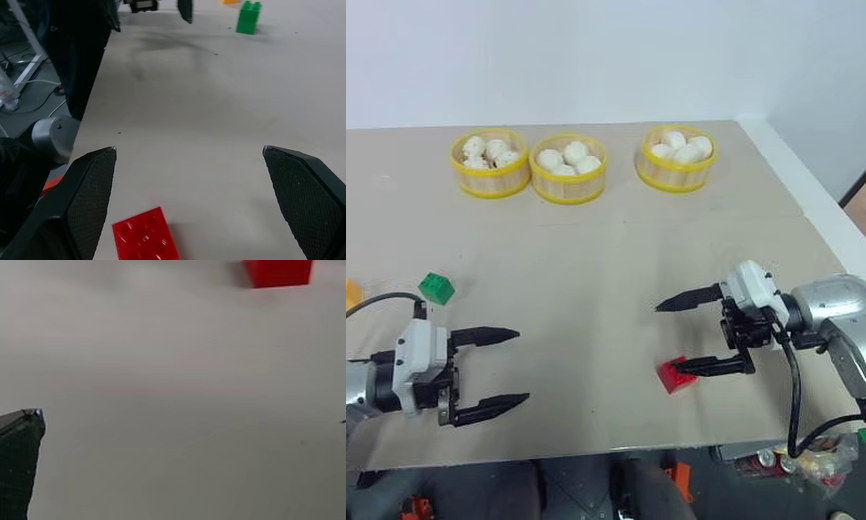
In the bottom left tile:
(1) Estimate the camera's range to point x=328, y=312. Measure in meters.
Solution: 0.268
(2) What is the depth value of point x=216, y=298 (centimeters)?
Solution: 28.0
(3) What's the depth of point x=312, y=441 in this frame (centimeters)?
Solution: 20.0
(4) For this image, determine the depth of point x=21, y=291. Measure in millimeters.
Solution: 289
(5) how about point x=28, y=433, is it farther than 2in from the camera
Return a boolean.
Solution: true
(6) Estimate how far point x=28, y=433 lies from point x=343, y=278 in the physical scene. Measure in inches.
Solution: 9.5
